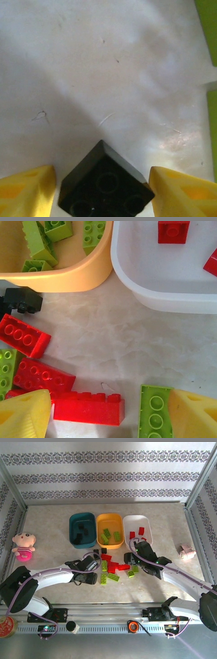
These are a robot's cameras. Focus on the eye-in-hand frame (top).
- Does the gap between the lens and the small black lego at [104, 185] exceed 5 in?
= Nope.
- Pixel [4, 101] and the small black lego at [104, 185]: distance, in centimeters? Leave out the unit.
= 6.1
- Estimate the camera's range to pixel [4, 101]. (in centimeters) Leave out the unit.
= 8.4
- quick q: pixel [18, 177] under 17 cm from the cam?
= Yep.
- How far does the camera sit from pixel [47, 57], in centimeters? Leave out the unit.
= 8.4
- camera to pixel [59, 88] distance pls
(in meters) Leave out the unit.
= 0.087
